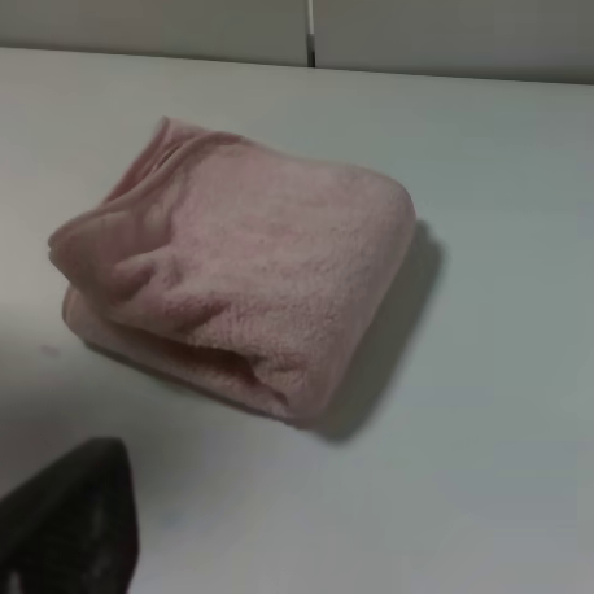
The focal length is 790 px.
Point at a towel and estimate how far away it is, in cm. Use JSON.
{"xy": [244, 270], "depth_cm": 43.4}
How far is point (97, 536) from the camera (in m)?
0.110
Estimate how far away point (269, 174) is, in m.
0.502
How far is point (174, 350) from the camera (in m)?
0.438
